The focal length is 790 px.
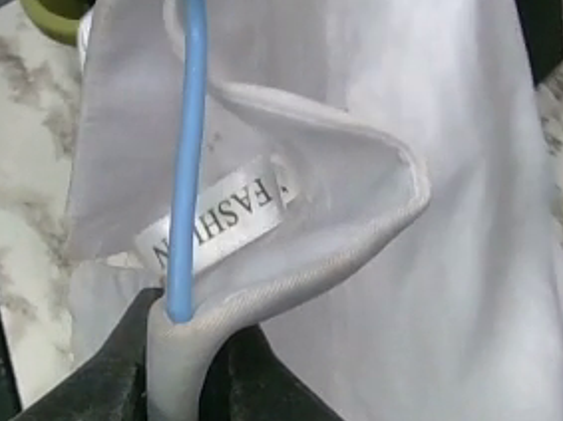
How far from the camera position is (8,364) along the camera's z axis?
491 millimetres

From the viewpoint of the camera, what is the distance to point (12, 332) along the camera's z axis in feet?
1.64

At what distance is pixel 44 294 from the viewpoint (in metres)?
0.51

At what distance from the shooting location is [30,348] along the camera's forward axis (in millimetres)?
488

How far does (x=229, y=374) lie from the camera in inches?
3.89

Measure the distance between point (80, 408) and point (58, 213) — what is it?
48.0cm

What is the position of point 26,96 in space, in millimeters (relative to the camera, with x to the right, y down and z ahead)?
(-209, -94, 630)

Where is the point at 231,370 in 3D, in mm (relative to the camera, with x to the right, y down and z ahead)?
(-6, 20, 100)

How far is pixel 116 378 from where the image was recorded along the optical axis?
0.316ft

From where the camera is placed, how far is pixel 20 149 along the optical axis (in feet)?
1.95

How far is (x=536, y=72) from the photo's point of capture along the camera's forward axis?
0.45 metres

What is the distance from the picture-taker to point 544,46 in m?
0.44

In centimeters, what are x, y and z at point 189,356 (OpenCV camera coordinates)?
(-1.2, 1.9, 10.4)
